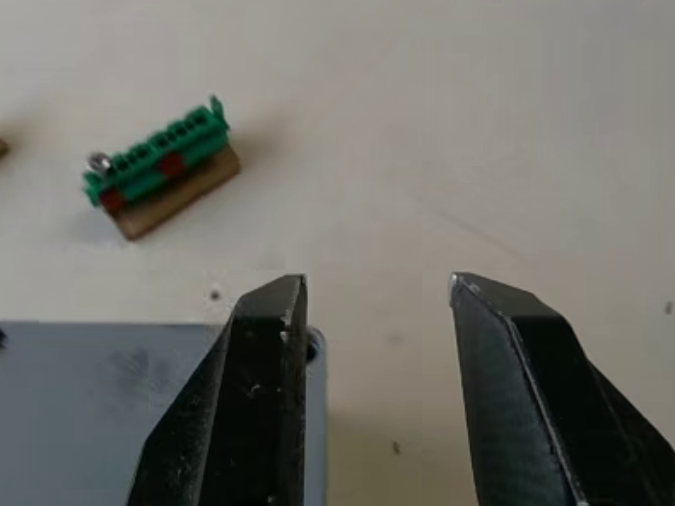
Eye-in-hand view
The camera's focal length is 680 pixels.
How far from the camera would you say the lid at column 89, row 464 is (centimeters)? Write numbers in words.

twelve centimetres

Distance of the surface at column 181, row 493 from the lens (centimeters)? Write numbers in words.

six centimetres

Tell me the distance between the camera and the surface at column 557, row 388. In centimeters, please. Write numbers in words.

seven centimetres

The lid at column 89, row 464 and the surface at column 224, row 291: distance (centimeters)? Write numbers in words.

eight centimetres

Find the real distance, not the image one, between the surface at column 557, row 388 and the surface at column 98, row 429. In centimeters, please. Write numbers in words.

nine centimetres

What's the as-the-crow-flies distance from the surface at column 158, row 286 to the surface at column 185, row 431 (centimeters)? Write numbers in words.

fourteen centimetres

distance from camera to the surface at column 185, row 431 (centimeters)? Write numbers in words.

seven centimetres

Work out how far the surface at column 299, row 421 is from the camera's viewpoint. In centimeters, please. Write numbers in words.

seven centimetres

